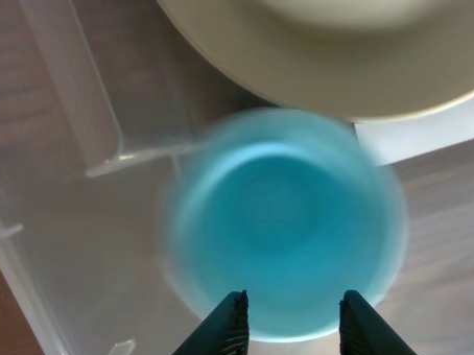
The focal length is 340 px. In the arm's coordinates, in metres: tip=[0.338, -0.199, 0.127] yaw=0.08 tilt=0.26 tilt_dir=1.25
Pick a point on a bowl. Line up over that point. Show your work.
Bowl: at (458, 45)
Going straight down, the gripper lands at: (264, 196)
Error right in the picture ~ 0.082 m
Error up in the picture ~ 0.084 m
Picture right, in the arm's axes = (cos(yaw), sin(yaw)) = (cos(0.08), sin(0.08)) = (0.997, 0.080)
Picture up, in the arm's axes = (-sin(yaw), cos(yaw)) = (-0.080, 0.997)
Move = error right * picture right + error up * picture up = 0.082 * (0.997, 0.080) + 0.084 * (-0.080, 0.997) = (0.075, 0.090) m
New position = tip + move = (0.338, -0.199) + (0.075, 0.090) = (0.413, -0.109) m
Distance to move = sqrt(0.075**2 + 0.090**2) = 0.117 m
Lined up before the move (within 0.02 m)? 0.117 >= 0.02, so no
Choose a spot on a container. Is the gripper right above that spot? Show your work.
Container: at (88, 98)
Going straight down, the gripper lands at: (264, 196)
Error right in the picture ~ -0.106 m
Error up in the picture ~ 0.062 m
Picture right, in the arm's axes = (cos(yaw), sin(yaw)) = (cos(0.08), sin(0.08)) = (0.997, 0.080)
Picture up, in the arm's axes = (-sin(yaw), cos(yaw)) = (-0.080, 0.997)
Move = error right * picture right + error up * picture up = -0.106 * (0.997, 0.080) + 0.062 * (-0.080, 0.997) = (-0.111, 0.053) m
New position = tip + move = (0.338, -0.199) + (-0.111, 0.053) = (0.227, -0.146) m
Distance to move = sqrt((-0.111)**2 + 0.053**2) = 0.123 m
Lined up (within 0.02 m)? 0.123 >= 0.02, so no
